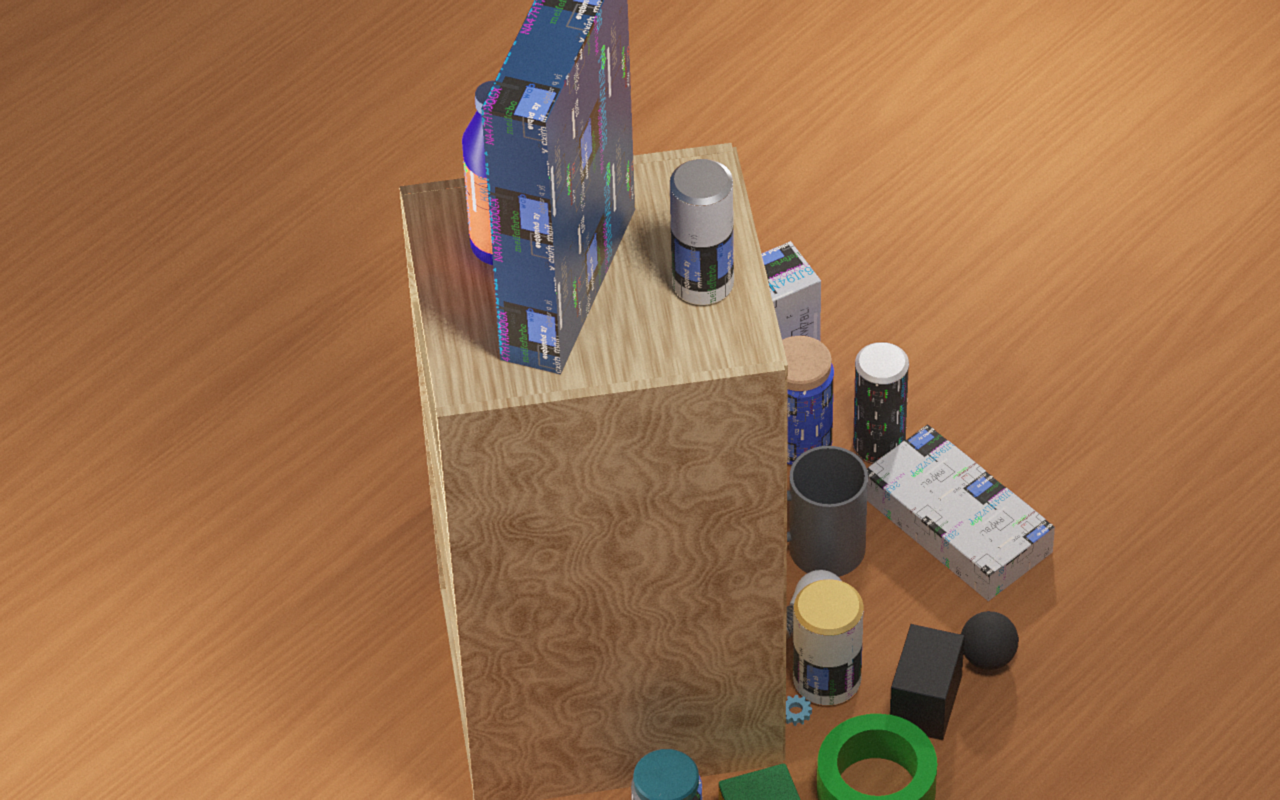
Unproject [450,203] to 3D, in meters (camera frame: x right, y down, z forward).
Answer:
(-0.166, -0.172, 3.589)

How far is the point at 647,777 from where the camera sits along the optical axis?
377.7cm

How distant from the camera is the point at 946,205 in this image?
4362 millimetres

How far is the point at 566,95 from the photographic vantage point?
3264 millimetres

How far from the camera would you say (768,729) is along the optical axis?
12.650 ft

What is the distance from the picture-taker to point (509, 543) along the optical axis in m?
3.578

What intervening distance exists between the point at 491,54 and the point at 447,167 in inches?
6.90

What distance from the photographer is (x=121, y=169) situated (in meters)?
4.424

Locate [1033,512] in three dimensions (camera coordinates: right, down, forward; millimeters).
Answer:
(388, 111, 4039)

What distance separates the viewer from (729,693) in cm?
380.1

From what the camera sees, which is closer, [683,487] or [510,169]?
[510,169]

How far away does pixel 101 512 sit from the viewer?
4.122 meters

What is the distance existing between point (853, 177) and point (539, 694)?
0.875 m

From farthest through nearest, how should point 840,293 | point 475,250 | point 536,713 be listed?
point 840,293
point 536,713
point 475,250

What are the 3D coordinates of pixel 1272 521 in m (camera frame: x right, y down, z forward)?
(0.630, 0.121, 4.078)

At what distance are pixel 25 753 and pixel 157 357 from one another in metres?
0.506

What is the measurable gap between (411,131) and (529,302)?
1.084m

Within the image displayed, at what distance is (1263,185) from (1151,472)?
418 mm

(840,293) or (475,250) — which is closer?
(475,250)

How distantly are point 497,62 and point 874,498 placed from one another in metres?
0.744

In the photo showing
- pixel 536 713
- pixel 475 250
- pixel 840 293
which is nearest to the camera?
pixel 475 250

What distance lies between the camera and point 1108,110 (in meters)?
4.445

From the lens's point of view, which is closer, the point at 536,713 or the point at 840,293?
the point at 536,713
